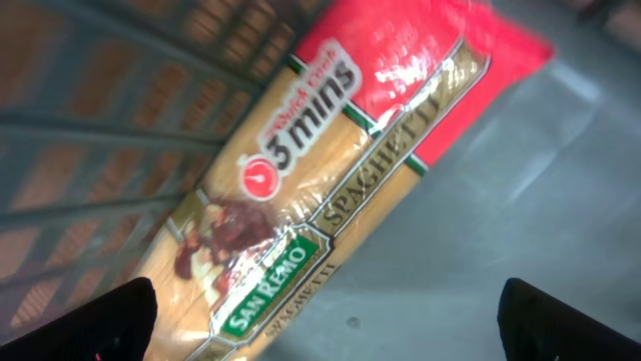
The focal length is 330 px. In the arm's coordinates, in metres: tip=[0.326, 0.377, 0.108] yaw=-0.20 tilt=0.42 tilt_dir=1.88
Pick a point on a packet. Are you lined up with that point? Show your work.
Packet: pixel (397, 73)
Where the gripper would land: (347, 240)
Error right in the image ≈ 0.020 m
Error up in the image ≈ 0.076 m
Image right, in the arm's axes = (cos(yaw), sin(yaw)) = (cos(-0.20), sin(-0.20)) = (0.980, -0.199)
Image up, in the arm's axes = (-sin(yaw), cos(yaw)) = (0.199, 0.980)
Move = error right × image right + error up × image up = 0.020 × (0.980, -0.199) + 0.076 × (0.199, 0.980) = (0.035, 0.070) m
Goal = tip + move = (0.326, 0.377) + (0.035, 0.070) = (0.361, 0.447) m
Length of the move = √(0.035² + 0.070²) = 0.078 m
Lined up (within 0.02 m)? 0.078 ≥ 0.02, so no
